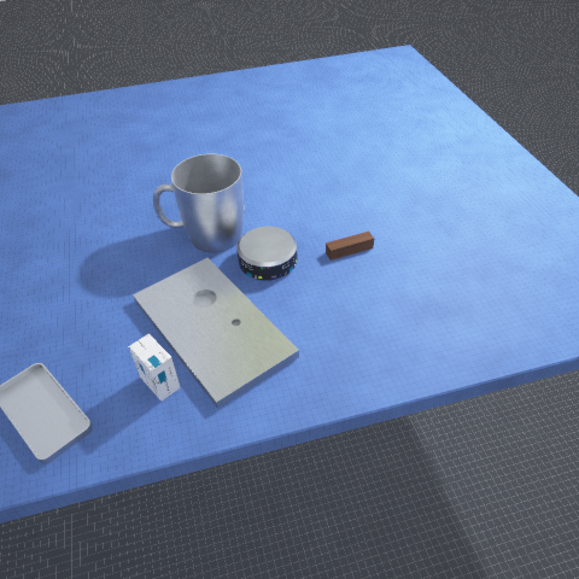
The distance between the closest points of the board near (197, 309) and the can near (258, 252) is 28mm.
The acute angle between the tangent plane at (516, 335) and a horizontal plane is 0°.
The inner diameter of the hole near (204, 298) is 33mm.
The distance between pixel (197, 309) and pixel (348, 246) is 235mm.
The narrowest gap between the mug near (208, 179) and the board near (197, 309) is 22mm.
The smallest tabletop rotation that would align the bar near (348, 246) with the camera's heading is 70°.
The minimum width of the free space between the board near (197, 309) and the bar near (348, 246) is 143mm.
